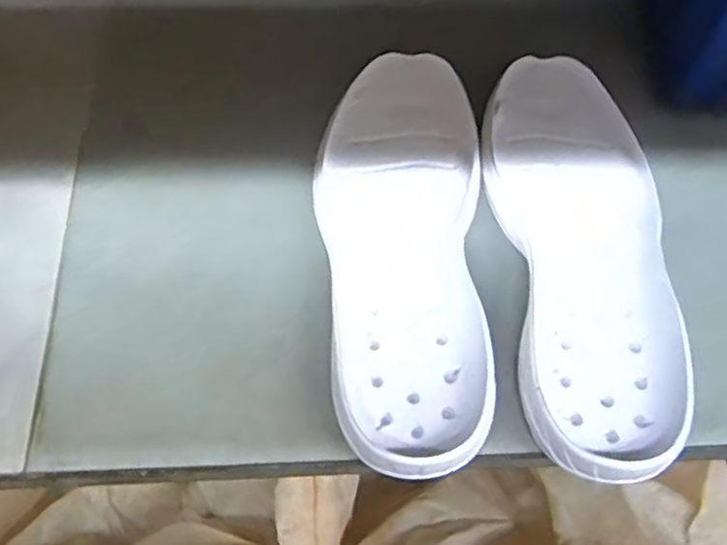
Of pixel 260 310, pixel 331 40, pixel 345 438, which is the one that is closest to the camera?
pixel 345 438

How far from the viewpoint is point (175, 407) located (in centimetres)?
38.4

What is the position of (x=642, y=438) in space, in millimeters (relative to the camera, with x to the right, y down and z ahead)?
(146, 87, 358)

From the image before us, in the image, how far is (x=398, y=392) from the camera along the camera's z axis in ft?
1.22

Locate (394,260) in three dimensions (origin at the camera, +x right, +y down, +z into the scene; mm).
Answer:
(19, -7, 413)

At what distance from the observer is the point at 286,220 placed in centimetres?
43.1

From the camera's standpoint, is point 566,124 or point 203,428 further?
point 566,124

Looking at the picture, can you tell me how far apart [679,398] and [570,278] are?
0.292 feet

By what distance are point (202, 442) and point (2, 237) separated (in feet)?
0.61

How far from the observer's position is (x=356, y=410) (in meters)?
0.36

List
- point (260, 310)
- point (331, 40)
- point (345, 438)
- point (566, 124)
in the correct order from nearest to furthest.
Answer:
point (345, 438) → point (260, 310) → point (566, 124) → point (331, 40)

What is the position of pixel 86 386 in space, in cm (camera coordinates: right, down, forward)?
(-15.8, 6.5, 38.8)

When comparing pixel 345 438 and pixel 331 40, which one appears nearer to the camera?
pixel 345 438

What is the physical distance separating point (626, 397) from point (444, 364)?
0.10m

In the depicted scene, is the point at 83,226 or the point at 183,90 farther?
the point at 183,90

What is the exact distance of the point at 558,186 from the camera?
433mm

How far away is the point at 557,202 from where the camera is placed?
43.0 cm

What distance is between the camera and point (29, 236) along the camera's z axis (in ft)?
1.39

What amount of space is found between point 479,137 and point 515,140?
0.078 ft

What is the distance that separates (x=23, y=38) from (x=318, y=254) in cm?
28.1

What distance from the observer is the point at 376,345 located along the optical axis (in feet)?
1.25

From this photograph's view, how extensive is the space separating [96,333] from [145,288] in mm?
38

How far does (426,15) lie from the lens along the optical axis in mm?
521
